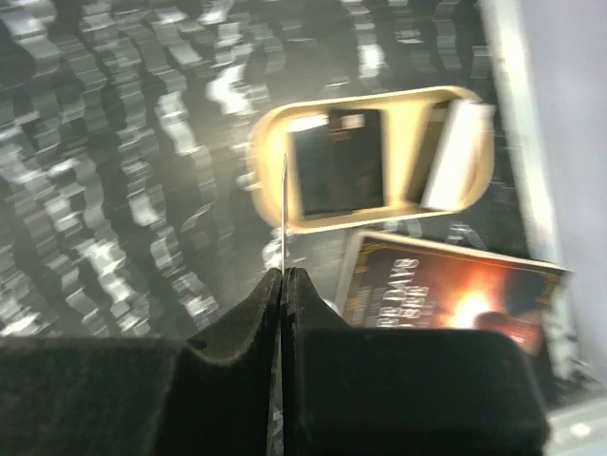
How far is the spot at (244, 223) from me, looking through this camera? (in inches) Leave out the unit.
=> 14
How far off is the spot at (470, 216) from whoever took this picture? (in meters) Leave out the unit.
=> 0.36
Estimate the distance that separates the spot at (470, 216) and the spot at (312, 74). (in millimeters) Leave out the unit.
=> 198
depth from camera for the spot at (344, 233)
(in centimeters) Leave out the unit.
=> 35
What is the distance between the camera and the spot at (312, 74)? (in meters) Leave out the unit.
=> 0.32
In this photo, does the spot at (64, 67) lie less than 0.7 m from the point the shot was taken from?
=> Yep
